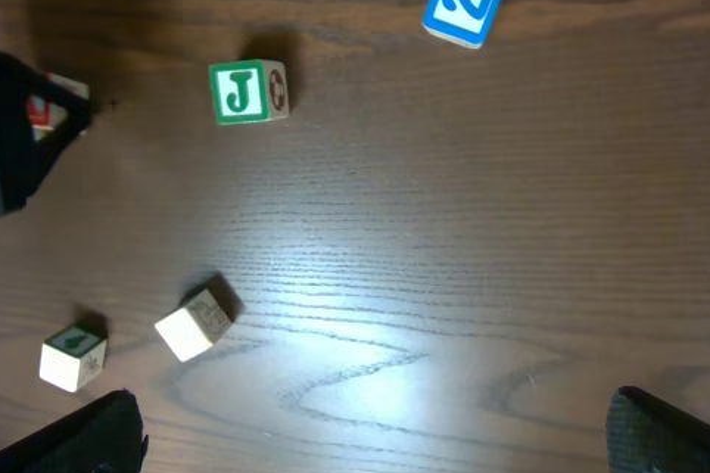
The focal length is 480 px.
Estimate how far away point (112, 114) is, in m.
0.291
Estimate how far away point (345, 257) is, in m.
0.293
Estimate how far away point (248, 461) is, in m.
0.364
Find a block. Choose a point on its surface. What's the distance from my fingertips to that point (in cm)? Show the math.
Where the fingertips would meet: pixel (365, 425), depth ≈ 9.5 cm
Block: pixel (248, 81), depth ≈ 23.8 cm
Forward = object depth - fingertip depth = 23.8 - 9.5 = 14.3 cm
Right of the fingertips ≈ -5.9 cm
Down from the fingertips ≈ -11.9 cm
Distance = √(forward² + right² + down²) = √(14.3² + (-5.9)² + (-11.9)²) = 19.5 cm
